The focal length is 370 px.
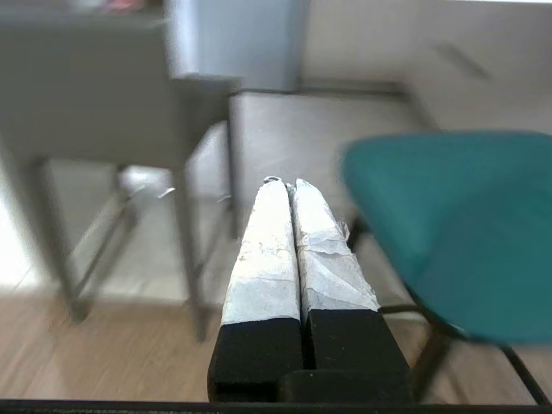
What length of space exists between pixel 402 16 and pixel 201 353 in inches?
83.62

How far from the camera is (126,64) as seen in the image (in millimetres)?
547

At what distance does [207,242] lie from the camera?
1.290 meters

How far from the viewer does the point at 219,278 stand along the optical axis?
116.9 centimetres

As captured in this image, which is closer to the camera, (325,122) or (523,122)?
(523,122)

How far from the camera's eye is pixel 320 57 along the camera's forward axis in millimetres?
2375

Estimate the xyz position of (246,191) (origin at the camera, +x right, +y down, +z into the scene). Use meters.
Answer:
(-0.124, -0.063, 1.558)

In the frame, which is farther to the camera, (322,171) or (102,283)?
(322,171)

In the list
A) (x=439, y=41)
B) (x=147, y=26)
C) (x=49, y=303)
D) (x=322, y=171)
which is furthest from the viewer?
(x=439, y=41)

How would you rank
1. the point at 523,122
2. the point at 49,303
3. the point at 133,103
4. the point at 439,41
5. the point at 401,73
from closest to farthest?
1. the point at 133,103
2. the point at 49,303
3. the point at 523,122
4. the point at 439,41
5. the point at 401,73

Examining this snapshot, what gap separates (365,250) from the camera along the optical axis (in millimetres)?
1308

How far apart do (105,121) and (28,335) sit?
0.700 m

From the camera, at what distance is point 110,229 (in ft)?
3.633

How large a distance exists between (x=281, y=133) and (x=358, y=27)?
2.778ft

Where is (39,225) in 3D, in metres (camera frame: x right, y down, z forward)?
(-0.511, 0.040, 0.778)

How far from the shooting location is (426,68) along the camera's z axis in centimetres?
214.4

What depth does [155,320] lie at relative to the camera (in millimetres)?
1019

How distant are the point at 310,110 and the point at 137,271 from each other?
4.871ft

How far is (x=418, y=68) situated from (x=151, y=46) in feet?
6.890

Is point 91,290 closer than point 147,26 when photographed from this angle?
No

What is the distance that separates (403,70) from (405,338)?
1861 mm

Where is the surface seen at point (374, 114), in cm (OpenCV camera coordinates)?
(56.7, -53.6, 221.6)

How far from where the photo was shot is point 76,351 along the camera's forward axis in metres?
0.927
